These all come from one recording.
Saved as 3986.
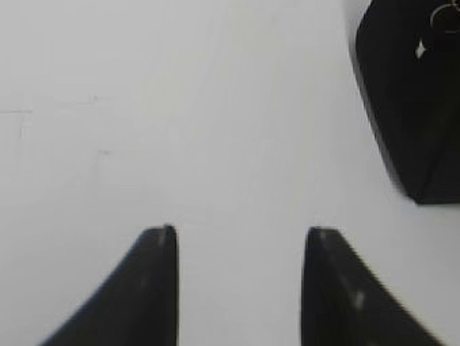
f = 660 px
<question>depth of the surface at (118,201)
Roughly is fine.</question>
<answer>417 millimeters</answer>
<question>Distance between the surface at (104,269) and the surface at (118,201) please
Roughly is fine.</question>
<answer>45 millimeters</answer>
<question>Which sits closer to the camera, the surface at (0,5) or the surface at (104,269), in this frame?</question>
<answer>The surface at (104,269)</answer>
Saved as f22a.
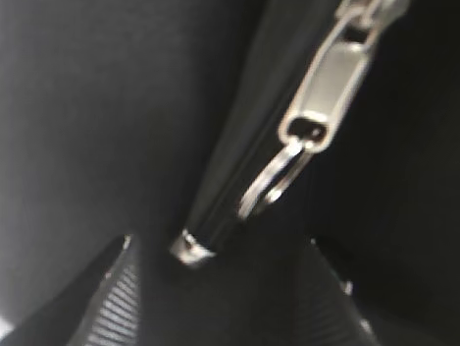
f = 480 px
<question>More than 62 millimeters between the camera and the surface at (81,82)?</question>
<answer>Yes</answer>
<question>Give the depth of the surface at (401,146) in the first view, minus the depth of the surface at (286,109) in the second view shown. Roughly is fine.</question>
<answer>342 millimeters</answer>
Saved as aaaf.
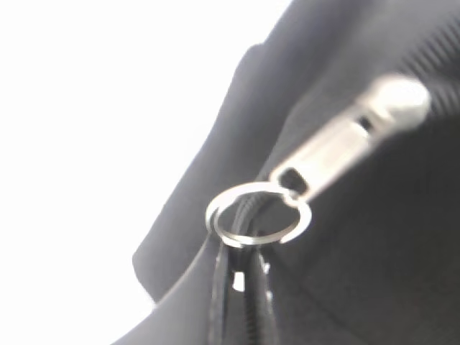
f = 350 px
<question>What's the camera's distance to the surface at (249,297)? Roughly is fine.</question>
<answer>82 millimeters</answer>
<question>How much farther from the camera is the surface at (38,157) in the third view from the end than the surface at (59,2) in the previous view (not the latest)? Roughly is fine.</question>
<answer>309 millimeters</answer>
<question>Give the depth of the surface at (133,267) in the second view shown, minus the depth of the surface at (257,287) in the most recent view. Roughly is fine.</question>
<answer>24 millimeters</answer>
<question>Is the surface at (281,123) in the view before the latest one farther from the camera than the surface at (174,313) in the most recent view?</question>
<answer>Yes</answer>
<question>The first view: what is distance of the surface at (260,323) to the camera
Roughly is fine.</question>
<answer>379 millimeters</answer>
